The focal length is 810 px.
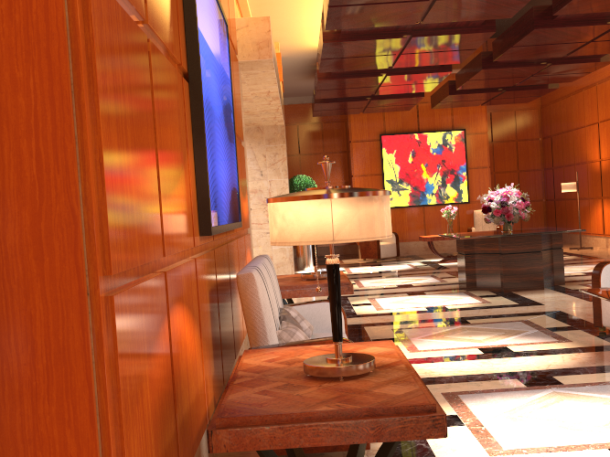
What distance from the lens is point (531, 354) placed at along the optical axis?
6.21 metres

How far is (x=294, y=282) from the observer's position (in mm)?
6937

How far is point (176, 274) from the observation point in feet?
9.91

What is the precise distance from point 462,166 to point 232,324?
14.5 metres

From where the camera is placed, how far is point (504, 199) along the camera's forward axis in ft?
35.1

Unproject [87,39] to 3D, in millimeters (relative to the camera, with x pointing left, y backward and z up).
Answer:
(531, -1986, 461)

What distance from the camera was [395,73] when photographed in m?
13.0

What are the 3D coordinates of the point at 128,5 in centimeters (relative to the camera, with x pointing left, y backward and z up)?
(55, -253, 69)

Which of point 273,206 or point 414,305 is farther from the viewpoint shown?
point 414,305

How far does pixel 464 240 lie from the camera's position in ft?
35.3

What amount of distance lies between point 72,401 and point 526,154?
2038cm

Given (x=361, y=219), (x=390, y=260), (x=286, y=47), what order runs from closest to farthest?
(x=361, y=219), (x=286, y=47), (x=390, y=260)

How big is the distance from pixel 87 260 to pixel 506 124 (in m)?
20.2

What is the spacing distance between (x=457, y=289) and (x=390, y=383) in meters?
8.53

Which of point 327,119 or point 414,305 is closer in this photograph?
point 414,305

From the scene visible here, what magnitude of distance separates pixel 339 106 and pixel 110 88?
1460cm

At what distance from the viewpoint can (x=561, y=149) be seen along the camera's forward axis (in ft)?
64.4

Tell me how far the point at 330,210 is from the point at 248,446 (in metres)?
0.83

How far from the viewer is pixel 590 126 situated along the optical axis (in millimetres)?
17656

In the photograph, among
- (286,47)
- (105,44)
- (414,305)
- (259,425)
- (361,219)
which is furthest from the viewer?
(286,47)

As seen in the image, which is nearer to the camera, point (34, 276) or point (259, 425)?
point (34, 276)

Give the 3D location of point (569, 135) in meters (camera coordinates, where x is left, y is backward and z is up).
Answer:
(-6.20, -19.04, 2.17)

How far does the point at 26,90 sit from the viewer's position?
1912 millimetres
